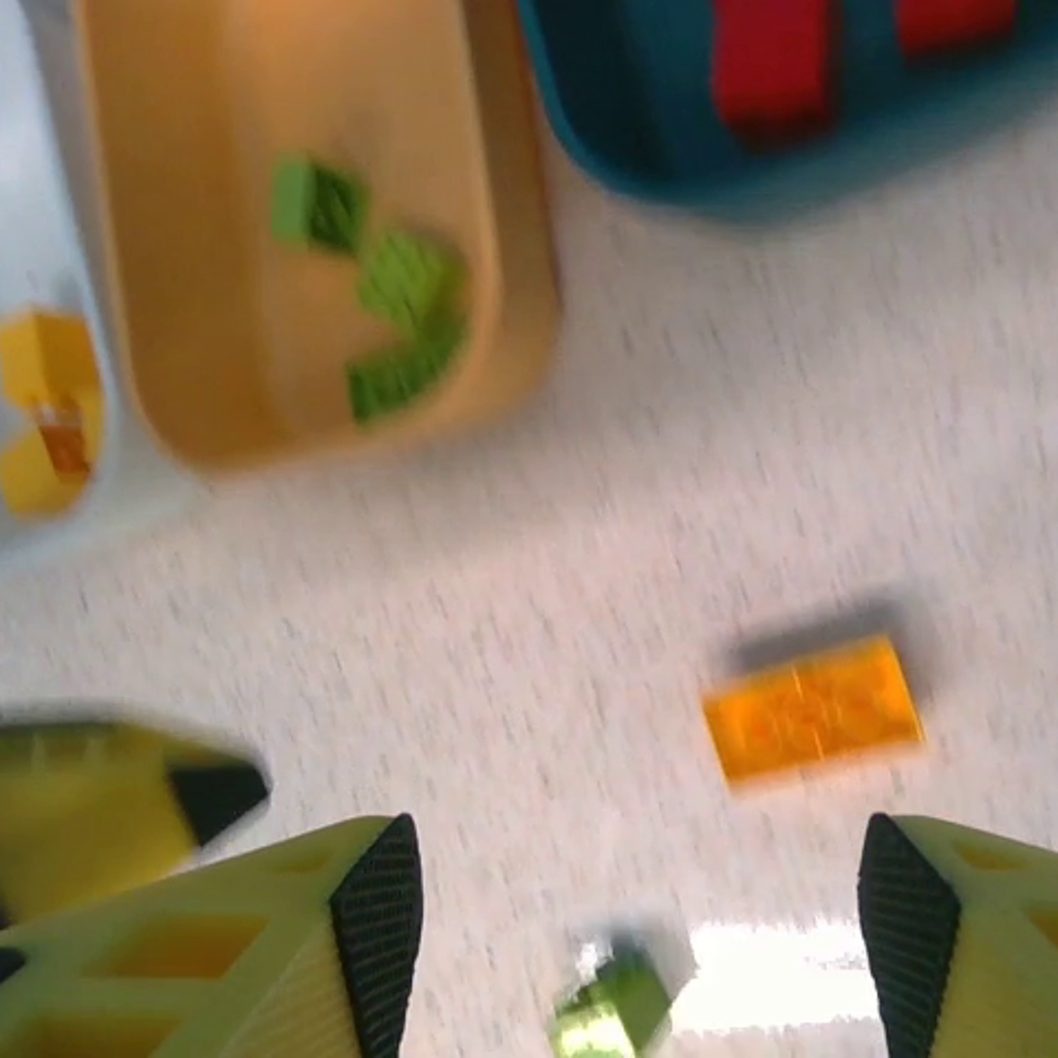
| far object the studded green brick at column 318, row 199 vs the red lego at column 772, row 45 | The studded green brick |
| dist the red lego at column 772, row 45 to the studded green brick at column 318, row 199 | 7 inches |
